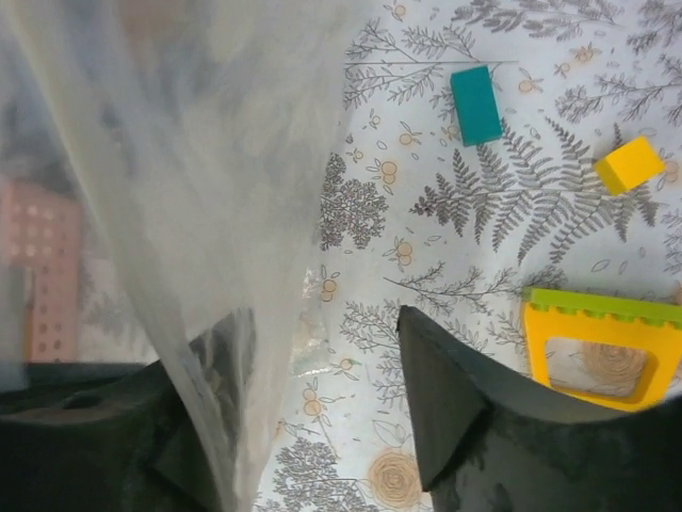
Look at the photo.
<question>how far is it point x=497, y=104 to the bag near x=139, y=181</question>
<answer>0.284 m.</answer>
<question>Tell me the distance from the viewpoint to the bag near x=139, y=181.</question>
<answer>0.376 m.</answer>
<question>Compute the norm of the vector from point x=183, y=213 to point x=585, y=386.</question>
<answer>0.319 m.</answer>
